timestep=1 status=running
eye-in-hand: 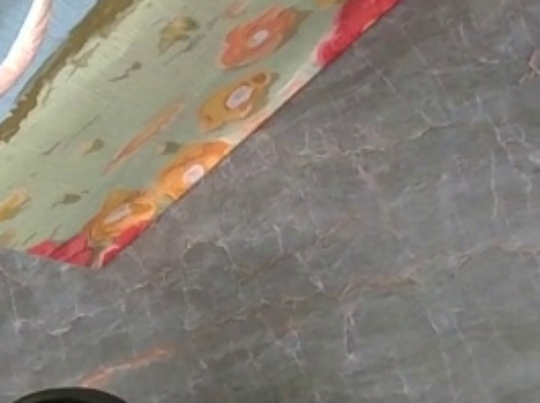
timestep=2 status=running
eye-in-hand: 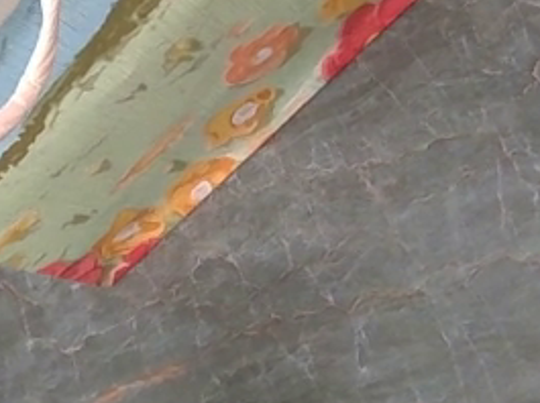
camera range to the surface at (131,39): 0.251 meters
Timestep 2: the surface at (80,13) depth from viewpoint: 0.231 meters
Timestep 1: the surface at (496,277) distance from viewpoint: 0.314 meters
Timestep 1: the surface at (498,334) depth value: 0.310 meters
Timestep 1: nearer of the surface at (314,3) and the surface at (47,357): The surface at (314,3)
